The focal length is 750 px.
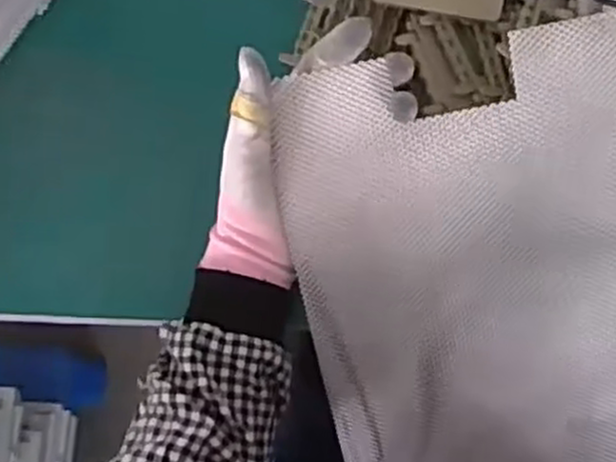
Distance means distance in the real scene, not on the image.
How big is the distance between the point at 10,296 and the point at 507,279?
37.3cm

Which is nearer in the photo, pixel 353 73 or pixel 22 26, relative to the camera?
pixel 353 73

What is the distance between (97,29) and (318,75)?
20.3 cm

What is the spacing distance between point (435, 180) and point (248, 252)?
0.130 meters

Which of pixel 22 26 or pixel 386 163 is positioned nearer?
pixel 386 163

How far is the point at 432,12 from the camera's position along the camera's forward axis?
0.505 metres

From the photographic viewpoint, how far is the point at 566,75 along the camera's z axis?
0.471m

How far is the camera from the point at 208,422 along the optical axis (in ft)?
1.463

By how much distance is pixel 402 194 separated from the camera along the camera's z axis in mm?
492

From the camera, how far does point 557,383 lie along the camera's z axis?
510mm

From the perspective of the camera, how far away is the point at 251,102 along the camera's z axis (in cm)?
46.7

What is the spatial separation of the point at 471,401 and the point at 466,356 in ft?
0.110

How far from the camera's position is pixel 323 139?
1.603 feet

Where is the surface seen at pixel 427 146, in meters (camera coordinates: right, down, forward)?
(0.078, -0.053, 0.486)

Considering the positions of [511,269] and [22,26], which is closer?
[511,269]

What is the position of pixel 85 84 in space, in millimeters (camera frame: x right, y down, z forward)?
(-161, -106, 597)

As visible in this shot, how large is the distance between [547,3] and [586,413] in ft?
0.928

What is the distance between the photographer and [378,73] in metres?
0.481

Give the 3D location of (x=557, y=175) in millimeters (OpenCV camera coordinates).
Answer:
(165, -36, 484)

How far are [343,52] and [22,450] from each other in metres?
0.619

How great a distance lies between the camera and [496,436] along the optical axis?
0.515 metres
